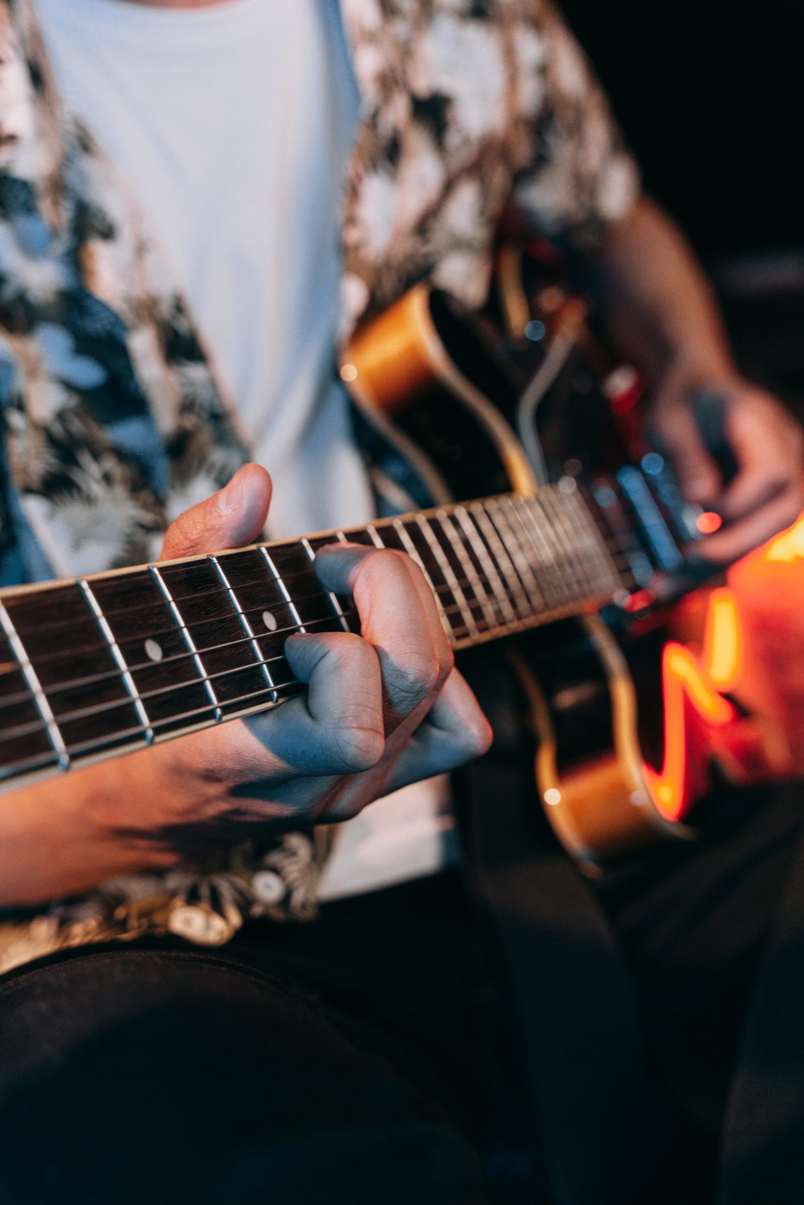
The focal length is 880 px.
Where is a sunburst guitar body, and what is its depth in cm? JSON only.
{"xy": [626, 654], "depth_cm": 46.2}
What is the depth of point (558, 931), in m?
0.413
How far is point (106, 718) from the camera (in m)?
0.231
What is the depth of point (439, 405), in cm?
44.8
